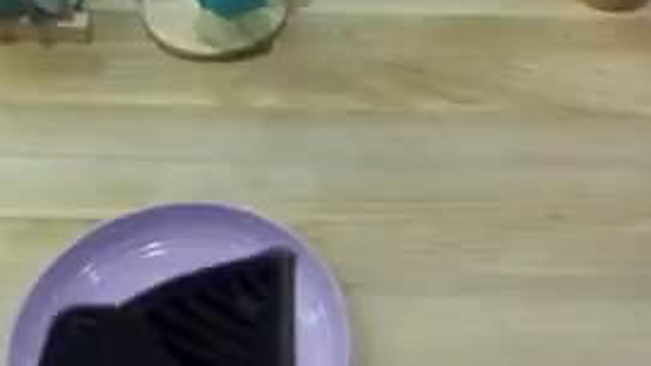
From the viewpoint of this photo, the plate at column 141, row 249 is 50.4 centimeters away.
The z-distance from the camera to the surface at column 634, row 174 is 54.7 centimeters.
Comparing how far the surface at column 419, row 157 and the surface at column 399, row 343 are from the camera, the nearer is the surface at column 399, row 343.
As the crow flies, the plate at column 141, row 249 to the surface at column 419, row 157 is 18.2 centimeters.
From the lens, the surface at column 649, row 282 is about 50.1 centimeters away.
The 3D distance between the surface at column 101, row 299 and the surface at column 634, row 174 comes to 33.1 centimeters.
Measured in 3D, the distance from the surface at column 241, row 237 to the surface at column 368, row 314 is 8.7 centimeters.
